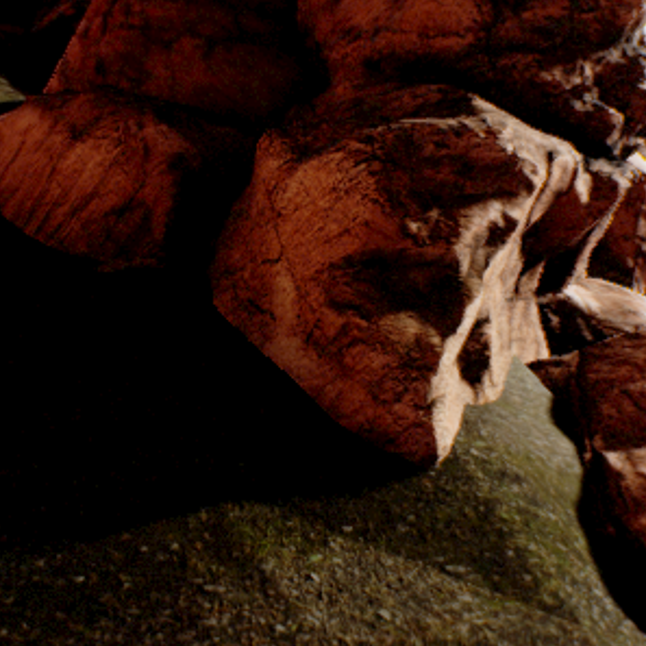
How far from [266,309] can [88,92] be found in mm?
5773

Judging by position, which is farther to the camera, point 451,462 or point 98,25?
point 98,25

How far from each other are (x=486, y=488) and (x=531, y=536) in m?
0.48

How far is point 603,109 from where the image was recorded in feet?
29.2

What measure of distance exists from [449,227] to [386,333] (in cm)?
135

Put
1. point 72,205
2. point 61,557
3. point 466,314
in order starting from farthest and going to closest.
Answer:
point 72,205 → point 466,314 → point 61,557

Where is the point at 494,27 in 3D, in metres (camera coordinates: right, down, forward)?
(2.07, -3.65, 8.51)

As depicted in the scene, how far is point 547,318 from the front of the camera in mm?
10268

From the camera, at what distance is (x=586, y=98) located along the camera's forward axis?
892 centimetres

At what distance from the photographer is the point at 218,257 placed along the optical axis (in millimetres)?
9597

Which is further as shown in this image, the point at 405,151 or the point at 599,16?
the point at 599,16

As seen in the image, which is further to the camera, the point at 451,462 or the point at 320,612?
the point at 451,462

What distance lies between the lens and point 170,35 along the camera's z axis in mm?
11363

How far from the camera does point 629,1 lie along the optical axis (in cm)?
869

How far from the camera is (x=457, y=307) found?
6576 mm

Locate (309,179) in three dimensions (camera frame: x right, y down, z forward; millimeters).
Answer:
(-159, -1545, 7266)

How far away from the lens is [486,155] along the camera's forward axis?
6972mm

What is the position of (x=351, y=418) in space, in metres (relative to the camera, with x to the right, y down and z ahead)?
(0.22, 0.81, 6.28)

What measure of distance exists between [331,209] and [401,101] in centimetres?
209

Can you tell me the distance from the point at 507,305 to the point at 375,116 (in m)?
2.96

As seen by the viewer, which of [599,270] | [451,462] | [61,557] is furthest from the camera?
[599,270]

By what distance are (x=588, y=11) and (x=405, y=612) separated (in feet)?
24.9

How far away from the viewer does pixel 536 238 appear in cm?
937
